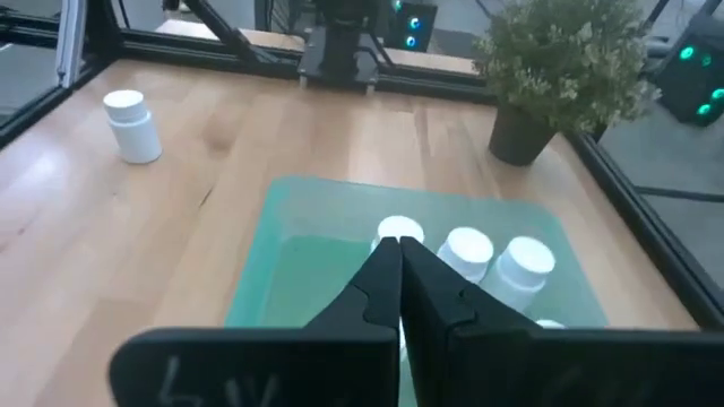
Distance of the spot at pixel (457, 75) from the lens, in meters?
0.642
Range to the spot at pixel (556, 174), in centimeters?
49.5
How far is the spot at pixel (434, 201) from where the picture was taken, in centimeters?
33.1
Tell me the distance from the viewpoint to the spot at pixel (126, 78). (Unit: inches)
20.9
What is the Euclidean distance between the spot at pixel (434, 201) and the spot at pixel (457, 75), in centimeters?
39.6
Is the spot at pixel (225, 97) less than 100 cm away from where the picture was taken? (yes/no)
Yes
